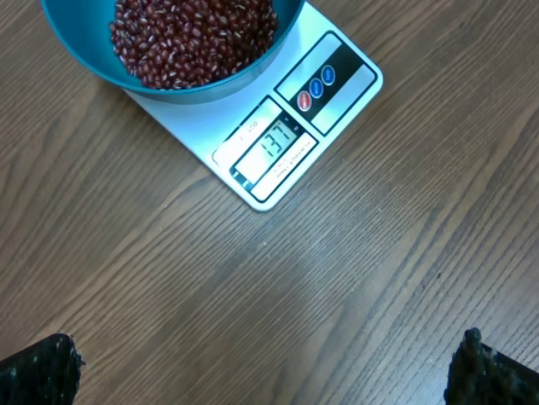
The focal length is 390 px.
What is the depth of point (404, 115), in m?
0.330
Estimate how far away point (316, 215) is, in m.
0.324
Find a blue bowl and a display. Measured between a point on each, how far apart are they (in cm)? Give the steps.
Blue bowl: pixel (79, 18), depth ≈ 26.0 cm
Display: pixel (280, 137), depth ≈ 31.2 cm
Gap in the image plane ≈ 15.3 cm
Depth gap = 31.2 - 26.0 = 5.2 cm
Total distance = √(gap in the image plane² + depth gap²) = √(15.3² + 5.2²) = 16.2 cm
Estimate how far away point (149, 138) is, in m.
0.332
